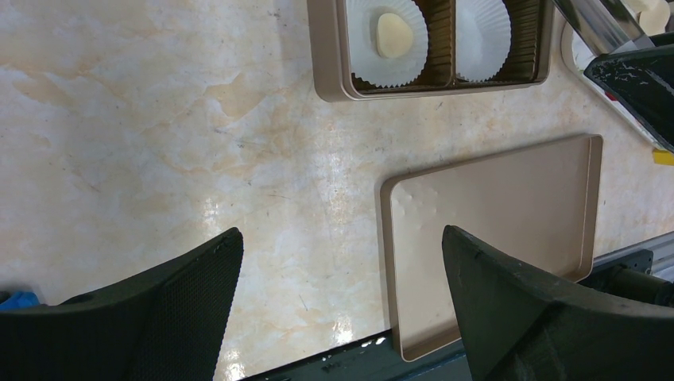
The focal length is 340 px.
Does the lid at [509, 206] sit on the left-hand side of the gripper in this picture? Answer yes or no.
no
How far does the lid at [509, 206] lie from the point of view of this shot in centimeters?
about 40.2 cm
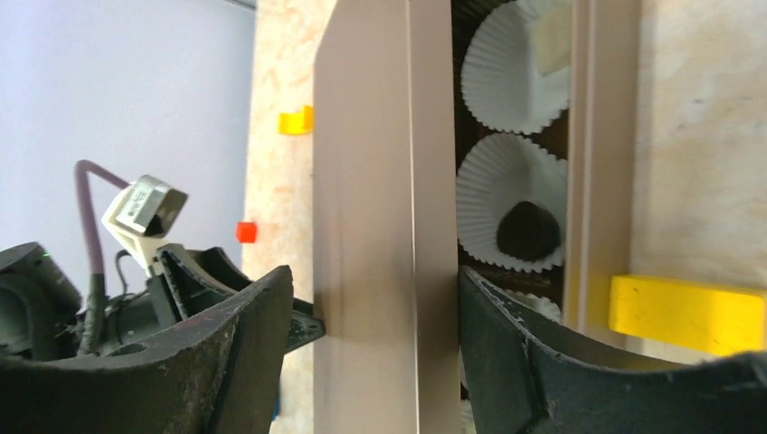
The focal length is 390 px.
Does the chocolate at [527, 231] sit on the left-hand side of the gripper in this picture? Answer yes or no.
no
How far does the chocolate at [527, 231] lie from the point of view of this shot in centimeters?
about 21.2 cm
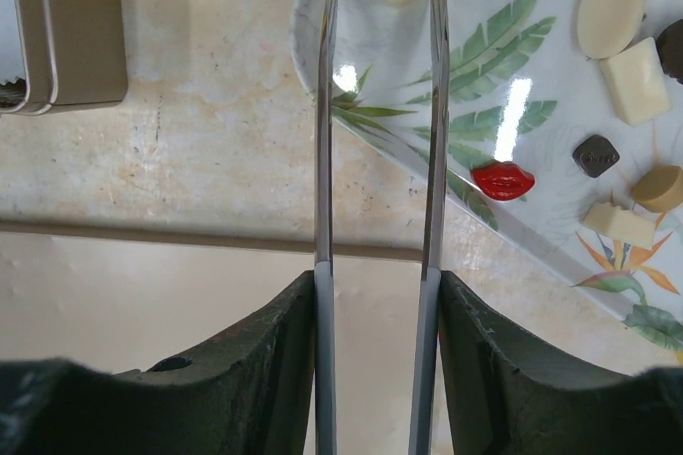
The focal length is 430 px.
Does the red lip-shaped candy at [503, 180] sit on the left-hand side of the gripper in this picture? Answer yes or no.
no
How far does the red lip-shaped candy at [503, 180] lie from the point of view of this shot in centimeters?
about 22.6 cm
